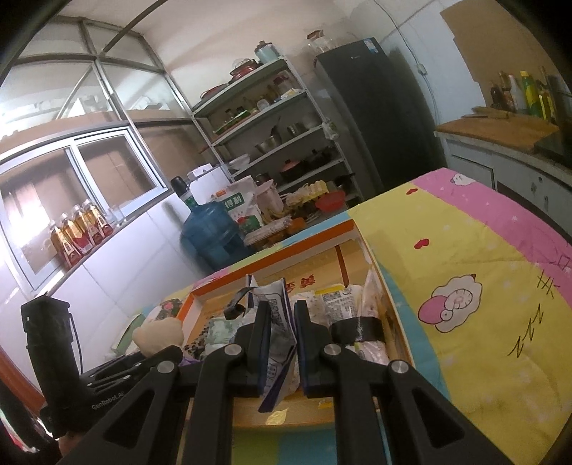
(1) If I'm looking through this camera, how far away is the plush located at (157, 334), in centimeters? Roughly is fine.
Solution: 19 centimeters
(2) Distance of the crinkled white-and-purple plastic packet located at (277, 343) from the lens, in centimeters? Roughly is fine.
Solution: 11 centimeters
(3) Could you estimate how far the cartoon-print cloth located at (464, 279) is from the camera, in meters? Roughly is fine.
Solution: 0.14 meters
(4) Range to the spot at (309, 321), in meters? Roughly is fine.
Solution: 0.10 meters
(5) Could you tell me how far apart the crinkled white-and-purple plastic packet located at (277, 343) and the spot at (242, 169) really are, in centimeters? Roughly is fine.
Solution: 197 centimeters
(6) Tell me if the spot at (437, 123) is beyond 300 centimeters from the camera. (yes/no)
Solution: No
